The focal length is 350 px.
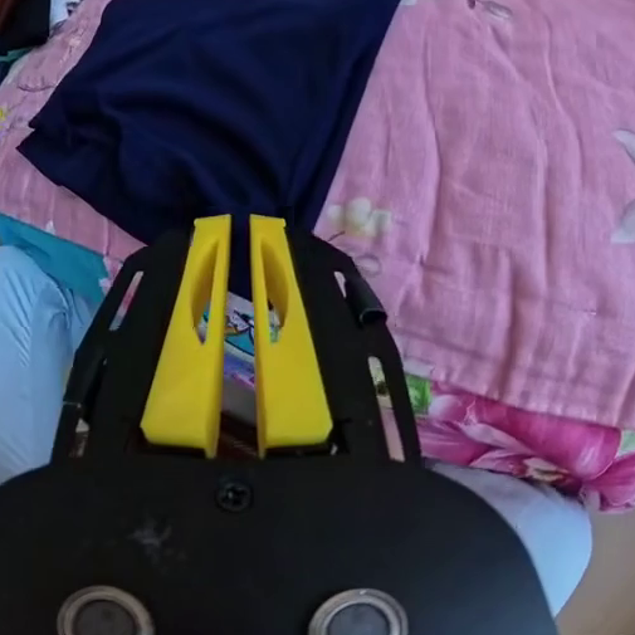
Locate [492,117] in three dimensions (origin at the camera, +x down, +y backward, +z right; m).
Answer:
(-0.109, -0.178, 0.111)

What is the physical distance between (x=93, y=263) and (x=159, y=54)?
218 mm

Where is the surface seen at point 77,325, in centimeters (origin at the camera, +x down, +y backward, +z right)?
(2.9, -44.6, -34.8)

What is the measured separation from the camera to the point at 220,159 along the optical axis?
0.693ft

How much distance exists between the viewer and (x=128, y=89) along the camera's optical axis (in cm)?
23.7

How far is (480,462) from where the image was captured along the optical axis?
22.2 cm

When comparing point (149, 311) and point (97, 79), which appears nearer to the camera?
point (149, 311)

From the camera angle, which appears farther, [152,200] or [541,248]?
[152,200]

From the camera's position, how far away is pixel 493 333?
0.594ft

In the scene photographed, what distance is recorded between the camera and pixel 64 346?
1.289 ft

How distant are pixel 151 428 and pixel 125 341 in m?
0.022

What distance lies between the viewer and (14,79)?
0.373 metres

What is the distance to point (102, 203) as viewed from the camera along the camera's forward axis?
25.3cm

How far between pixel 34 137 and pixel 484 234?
0.481 m

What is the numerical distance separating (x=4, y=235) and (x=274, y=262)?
0.538 m

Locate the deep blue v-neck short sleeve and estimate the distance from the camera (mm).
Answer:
(221, 87), 214 mm

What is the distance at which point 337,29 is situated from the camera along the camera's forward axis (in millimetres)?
185

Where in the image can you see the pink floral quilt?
(574, 106)

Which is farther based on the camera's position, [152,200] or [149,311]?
[152,200]
